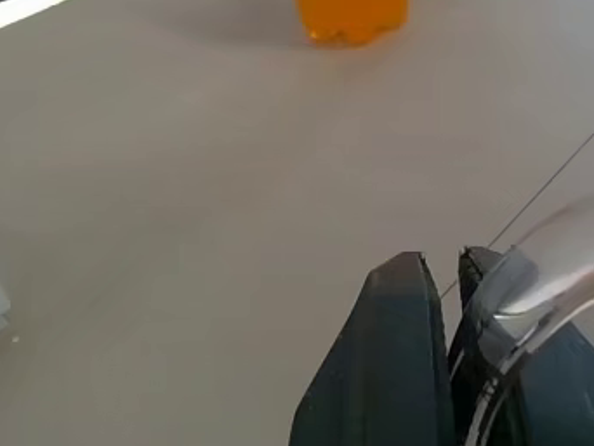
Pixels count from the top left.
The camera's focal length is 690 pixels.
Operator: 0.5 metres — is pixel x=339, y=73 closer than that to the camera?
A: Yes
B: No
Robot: A: Yes
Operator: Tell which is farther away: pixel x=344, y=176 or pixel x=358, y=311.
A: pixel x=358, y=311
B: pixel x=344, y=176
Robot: B: pixel x=344, y=176
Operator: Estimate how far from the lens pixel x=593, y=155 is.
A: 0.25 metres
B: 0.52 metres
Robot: A: 0.25 metres
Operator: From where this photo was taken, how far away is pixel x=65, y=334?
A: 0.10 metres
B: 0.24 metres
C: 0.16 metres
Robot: B: 0.24 metres
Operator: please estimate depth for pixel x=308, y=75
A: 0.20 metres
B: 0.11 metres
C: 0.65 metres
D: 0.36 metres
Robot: D: 0.36 metres
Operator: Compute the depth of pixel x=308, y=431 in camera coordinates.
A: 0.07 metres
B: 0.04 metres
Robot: A: 0.07 metres
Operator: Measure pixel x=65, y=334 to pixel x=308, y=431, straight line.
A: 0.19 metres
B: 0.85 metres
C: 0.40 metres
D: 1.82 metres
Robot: A: 0.19 metres
